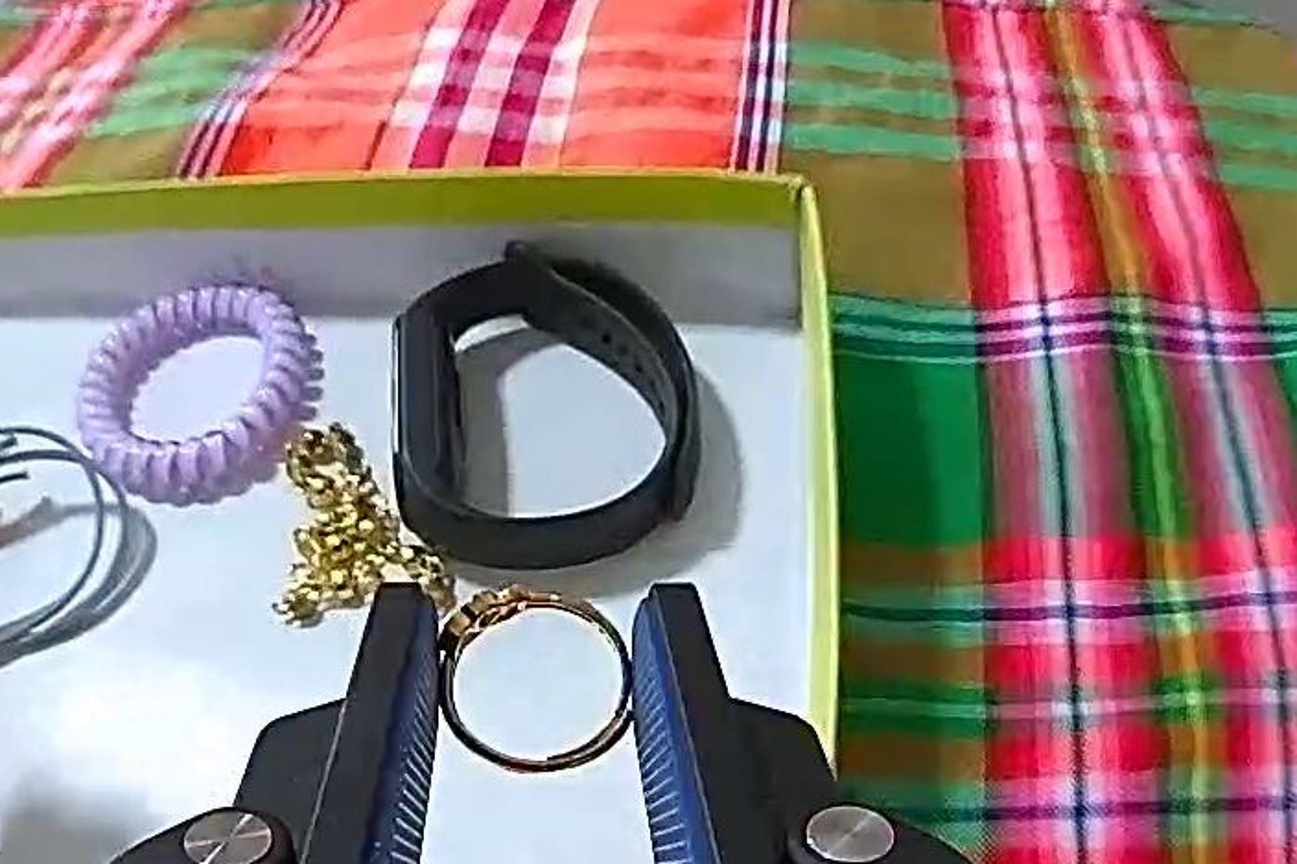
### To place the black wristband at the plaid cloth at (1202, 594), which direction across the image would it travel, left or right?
right

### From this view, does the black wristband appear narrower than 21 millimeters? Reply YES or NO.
NO

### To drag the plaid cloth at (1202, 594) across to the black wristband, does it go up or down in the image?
up

